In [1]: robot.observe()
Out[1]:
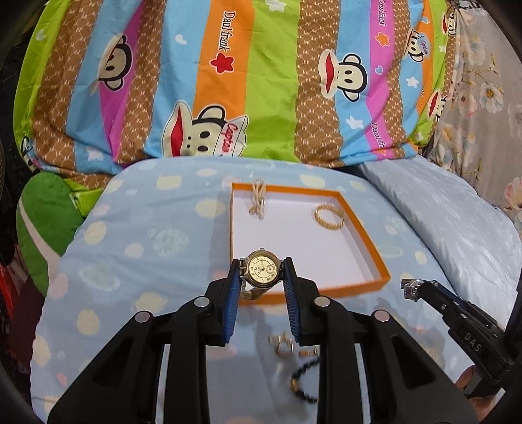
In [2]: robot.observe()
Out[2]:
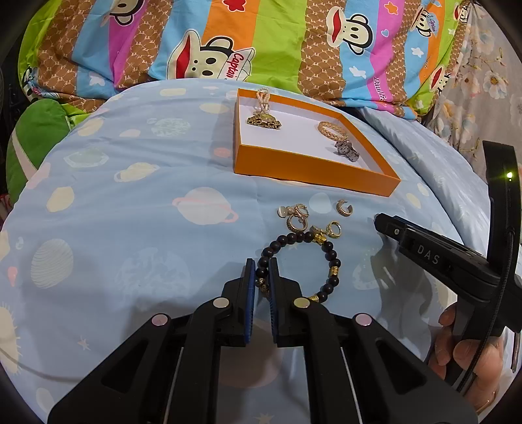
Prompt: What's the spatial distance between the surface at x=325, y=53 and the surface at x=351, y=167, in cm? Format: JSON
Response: {"value_cm": 51.0}

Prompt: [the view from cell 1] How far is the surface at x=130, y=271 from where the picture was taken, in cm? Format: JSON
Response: {"value_cm": 20.4}

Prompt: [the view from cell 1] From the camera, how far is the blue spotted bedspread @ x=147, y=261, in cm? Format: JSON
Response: {"value_cm": 22.1}

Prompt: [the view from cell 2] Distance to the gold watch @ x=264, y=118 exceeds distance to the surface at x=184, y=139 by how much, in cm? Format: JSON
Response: {"value_cm": 5.5}

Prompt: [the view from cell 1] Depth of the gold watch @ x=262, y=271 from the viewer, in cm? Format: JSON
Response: {"value_cm": 10.9}

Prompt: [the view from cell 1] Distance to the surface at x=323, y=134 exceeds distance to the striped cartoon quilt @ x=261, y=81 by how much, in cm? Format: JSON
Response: {"value_cm": 6.9}

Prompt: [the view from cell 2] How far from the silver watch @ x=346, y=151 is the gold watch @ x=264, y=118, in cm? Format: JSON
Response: {"value_cm": 12.7}

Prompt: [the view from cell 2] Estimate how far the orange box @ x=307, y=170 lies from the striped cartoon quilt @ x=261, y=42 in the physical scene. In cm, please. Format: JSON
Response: {"value_cm": 45.0}

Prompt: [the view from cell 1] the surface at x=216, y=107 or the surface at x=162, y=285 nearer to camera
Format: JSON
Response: {"value": "surface at x=162, y=285"}

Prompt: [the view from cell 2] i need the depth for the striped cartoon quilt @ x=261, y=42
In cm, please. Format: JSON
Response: {"value_cm": 38.5}

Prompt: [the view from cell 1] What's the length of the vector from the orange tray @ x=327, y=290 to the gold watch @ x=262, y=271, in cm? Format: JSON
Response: {"value_cm": 12.1}

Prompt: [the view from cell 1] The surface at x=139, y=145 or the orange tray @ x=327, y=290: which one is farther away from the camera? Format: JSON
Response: {"value": "surface at x=139, y=145"}

